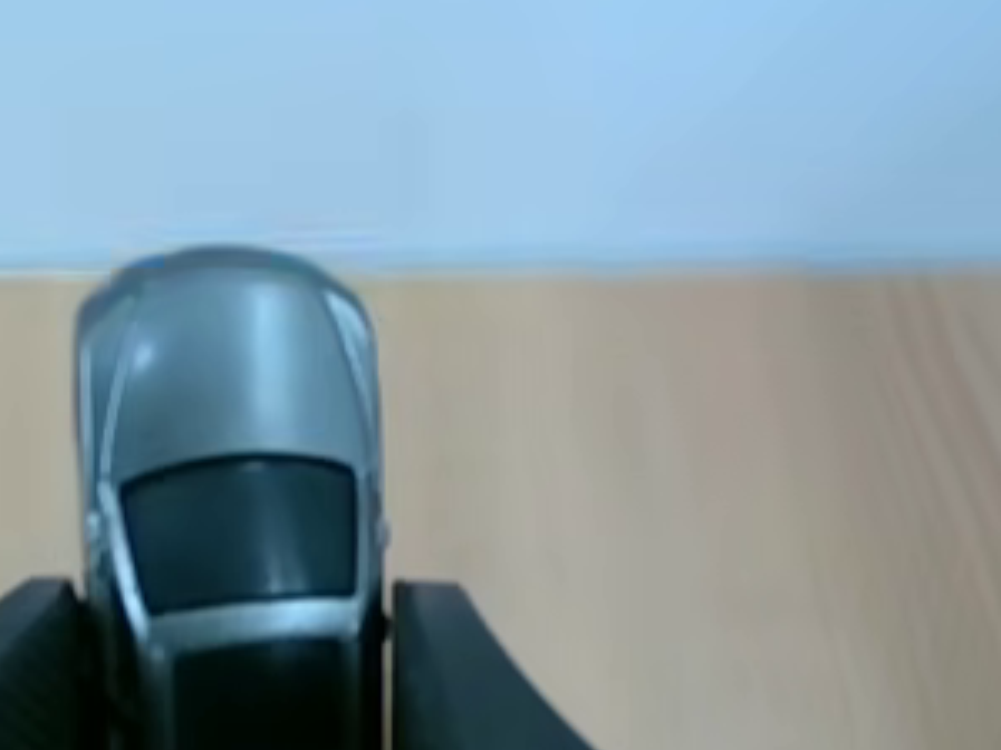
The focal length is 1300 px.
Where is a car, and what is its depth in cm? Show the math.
Location: (225, 359)
Opposite edges: (97, 640), (384, 630)
Size in the image = √((384 − 97)² + (640 − 630)²) = 287 px
True size ≈ 2.4 cm
Distance from the camera = focal length × true size ÷ size in the image = 1300 × 2.4 ÷ 287 = 10.9 cm
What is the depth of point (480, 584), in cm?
33.4
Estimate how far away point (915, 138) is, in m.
0.32
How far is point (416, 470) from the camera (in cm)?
34.6
